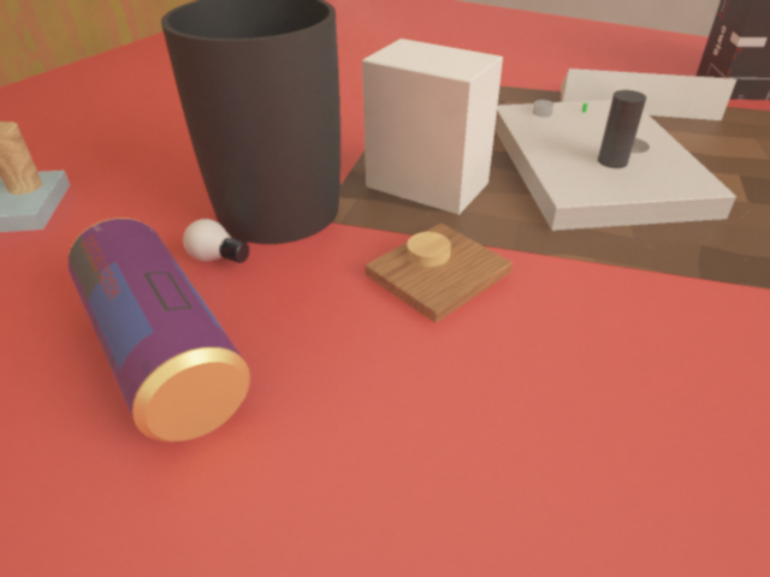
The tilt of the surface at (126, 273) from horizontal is 6 degrees.
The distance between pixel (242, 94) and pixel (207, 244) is 10cm.
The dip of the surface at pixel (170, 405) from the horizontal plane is 90 degrees.
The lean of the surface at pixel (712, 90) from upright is 0 degrees.
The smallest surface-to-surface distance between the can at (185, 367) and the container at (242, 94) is 5cm.
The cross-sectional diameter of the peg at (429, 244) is 3cm.
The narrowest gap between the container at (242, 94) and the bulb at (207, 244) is 1cm.
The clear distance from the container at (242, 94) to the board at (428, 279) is 6cm.
